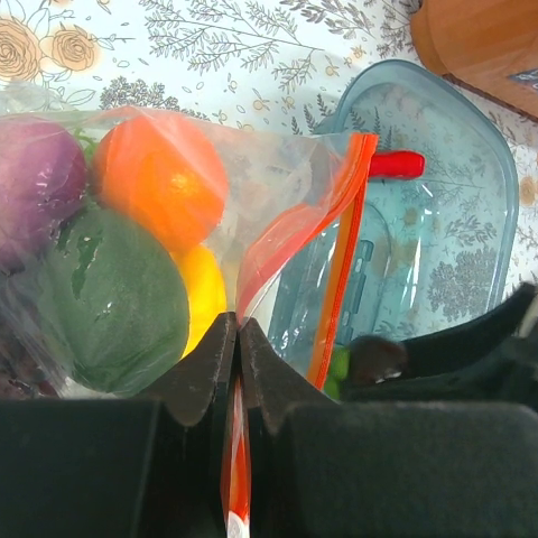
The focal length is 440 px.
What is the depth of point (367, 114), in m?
0.383
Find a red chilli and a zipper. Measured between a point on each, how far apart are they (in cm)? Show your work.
Red chilli: pixel (396, 165), depth: about 41.1 cm
Zipper: pixel (340, 258), depth: about 24.8 cm
Difference across the image: about 12.9 cm
Depth difference = 41.1 - 24.8 = 16.3 cm
Straight-line distance = sqrt(difference across the image^2 + depth difference^2) = sqrt(12.9^2 + 16.3^2) = 20.8 cm
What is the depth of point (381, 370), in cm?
32.2
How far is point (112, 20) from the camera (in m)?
0.304
